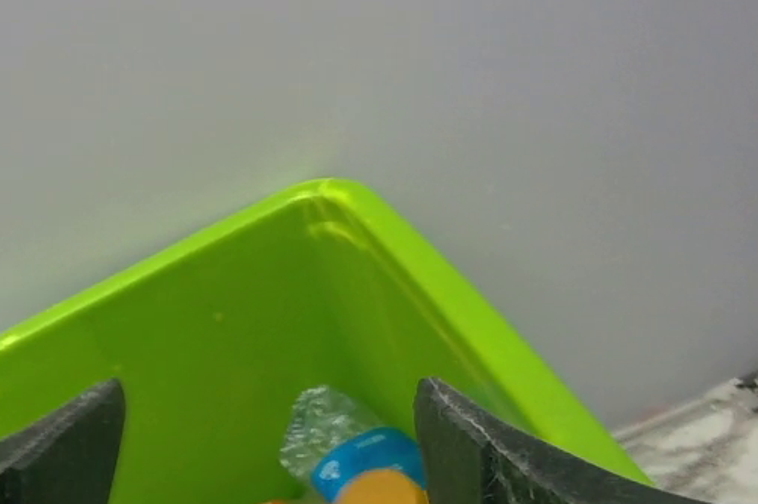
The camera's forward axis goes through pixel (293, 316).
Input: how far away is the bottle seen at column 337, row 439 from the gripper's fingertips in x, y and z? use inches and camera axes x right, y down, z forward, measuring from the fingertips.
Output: (1.4, 2.5, 9.7)
